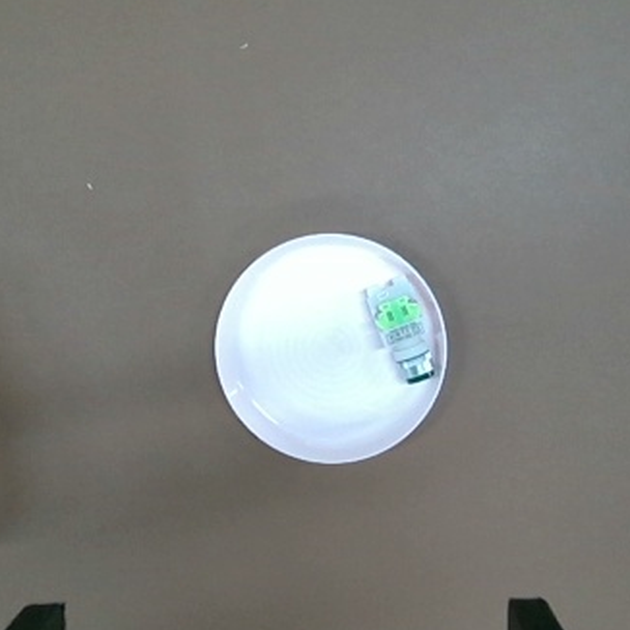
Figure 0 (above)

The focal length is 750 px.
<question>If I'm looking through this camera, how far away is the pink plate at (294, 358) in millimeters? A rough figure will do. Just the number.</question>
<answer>608</answer>
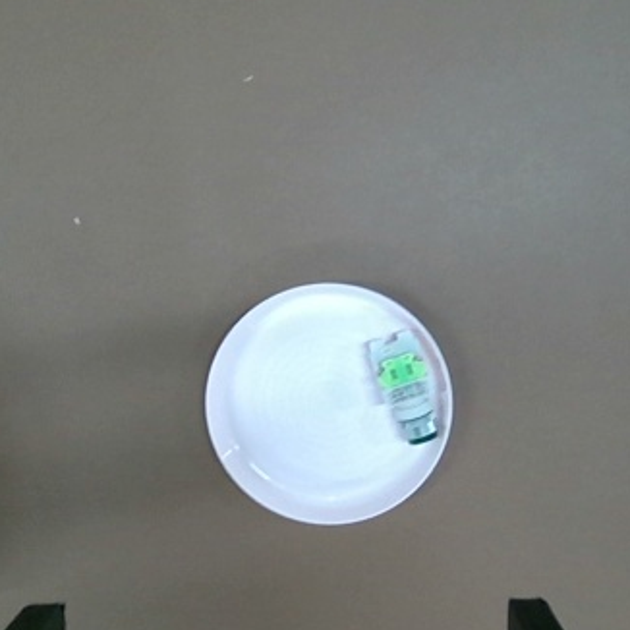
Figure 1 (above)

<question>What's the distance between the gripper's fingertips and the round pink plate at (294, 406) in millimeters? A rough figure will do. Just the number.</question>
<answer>409</answer>
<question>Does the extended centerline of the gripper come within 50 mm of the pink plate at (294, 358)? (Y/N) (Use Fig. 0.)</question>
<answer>Y</answer>
